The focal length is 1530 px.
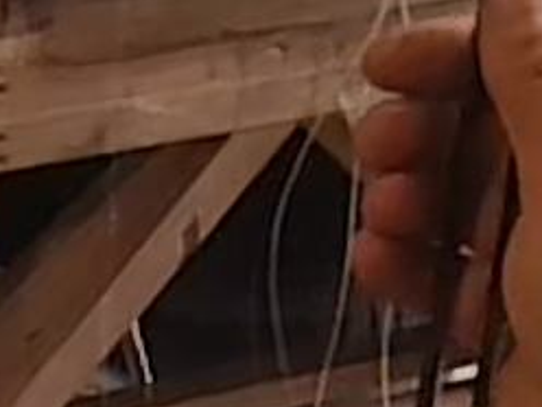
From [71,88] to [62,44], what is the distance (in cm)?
2.7

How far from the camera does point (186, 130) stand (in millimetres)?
945

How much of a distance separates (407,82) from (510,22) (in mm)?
31

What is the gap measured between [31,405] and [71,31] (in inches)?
11.77

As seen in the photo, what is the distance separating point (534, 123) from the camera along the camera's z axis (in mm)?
383

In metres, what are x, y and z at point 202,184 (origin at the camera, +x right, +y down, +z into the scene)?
(-0.045, -0.012, 1.004)

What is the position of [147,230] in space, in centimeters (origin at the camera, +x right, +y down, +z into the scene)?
(-8.1, 1.8, 100.2)

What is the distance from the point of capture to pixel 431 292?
1.367 ft

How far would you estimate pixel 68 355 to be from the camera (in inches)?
42.11

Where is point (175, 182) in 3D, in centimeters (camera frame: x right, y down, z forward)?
(-6.2, -1.4, 99.6)

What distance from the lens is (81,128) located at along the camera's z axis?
3.054 ft

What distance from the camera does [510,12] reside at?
397 mm

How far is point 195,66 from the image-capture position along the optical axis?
93.3 centimetres

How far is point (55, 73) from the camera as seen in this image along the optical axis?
895 mm

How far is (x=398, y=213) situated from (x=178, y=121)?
55.4cm

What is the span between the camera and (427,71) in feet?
1.34
